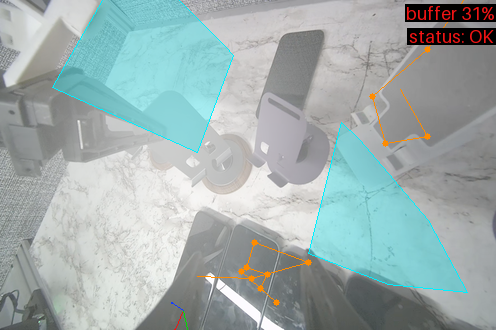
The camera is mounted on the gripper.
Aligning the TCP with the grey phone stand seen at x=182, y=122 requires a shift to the left.
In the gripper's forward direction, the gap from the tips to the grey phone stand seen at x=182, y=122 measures 148mm.
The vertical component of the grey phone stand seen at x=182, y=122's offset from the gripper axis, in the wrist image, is 25mm up.
